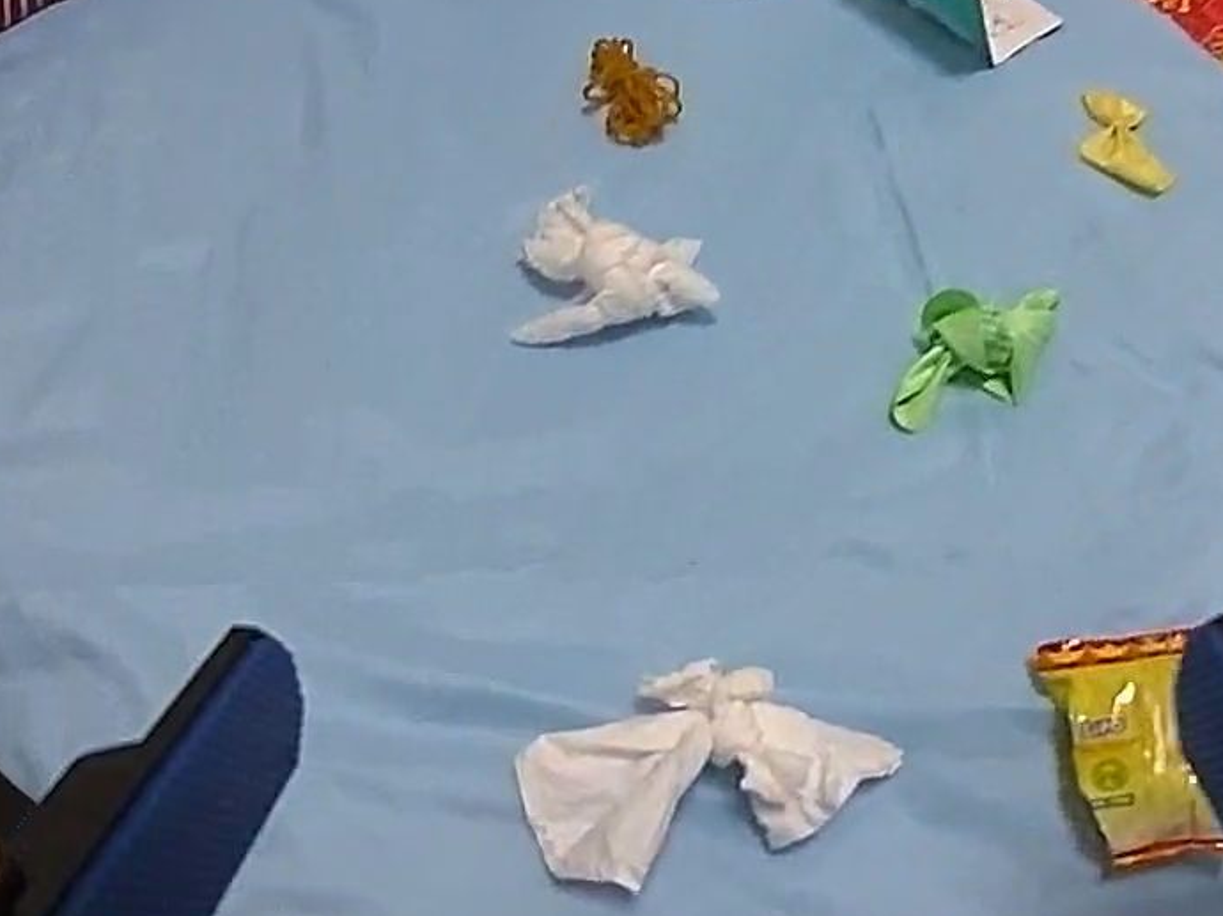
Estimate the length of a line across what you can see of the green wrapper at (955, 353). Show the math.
Real size: about 5.1 cm
Edge pixels: (913, 339), (1029, 378)
Size in pixels = sqrt((1029 - 913)^2 + (378 - 339)^2) = 122 px
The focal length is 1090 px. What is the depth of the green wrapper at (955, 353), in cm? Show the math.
Distance from the camera = focal length * real size / size in pixels = 1090 * 5.1 / 122 = 45.6 cm
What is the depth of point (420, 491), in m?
0.420
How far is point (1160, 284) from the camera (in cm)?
47.2
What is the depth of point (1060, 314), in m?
0.463
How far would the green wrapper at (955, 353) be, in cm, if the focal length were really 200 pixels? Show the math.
Distance from the camera = focal length * real size / size in pixels = 200 * 5.1 / 122 = 8.4 cm
